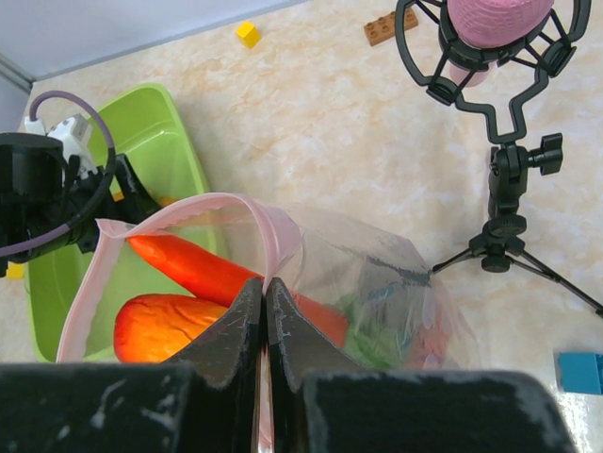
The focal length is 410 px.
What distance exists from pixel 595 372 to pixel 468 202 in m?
0.186

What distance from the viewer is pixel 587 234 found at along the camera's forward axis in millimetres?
392

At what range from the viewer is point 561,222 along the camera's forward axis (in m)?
0.403

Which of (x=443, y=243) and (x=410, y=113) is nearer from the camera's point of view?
(x=443, y=243)

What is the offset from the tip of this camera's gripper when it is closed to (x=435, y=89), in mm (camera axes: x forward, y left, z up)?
(97, -92, 102)

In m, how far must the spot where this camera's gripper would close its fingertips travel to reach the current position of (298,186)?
0.375

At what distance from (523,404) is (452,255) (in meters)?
0.416

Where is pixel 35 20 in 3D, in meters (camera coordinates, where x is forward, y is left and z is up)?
(0.712, 0.488, 0.378)

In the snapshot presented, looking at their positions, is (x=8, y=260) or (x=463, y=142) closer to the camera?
(x=8, y=260)

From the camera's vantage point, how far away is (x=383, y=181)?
0.480m

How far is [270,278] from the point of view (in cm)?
14.4

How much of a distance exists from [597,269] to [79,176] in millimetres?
527

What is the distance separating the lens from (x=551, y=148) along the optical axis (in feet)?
0.774

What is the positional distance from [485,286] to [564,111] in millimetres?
204

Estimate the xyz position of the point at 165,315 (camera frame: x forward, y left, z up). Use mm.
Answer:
(202, 69, -45)

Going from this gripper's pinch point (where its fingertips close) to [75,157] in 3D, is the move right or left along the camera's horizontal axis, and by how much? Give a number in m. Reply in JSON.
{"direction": "left", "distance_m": 0.239}

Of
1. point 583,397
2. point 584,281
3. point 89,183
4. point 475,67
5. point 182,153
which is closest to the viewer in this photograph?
point 475,67

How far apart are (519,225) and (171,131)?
1.667ft

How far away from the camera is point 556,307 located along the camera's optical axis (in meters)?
0.380

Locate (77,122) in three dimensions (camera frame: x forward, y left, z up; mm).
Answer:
(457, 261, 121)

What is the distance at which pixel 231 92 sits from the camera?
0.615 metres

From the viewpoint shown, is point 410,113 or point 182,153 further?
point 182,153

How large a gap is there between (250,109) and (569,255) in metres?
0.429

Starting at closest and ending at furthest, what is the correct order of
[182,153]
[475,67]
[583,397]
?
1. [475,67]
2. [583,397]
3. [182,153]

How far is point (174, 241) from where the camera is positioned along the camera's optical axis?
0.218 m

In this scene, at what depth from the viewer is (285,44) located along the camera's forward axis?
0.610 metres

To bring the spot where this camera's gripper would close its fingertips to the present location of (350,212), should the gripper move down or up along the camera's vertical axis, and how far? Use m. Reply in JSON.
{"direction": "up", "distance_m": 0.037}
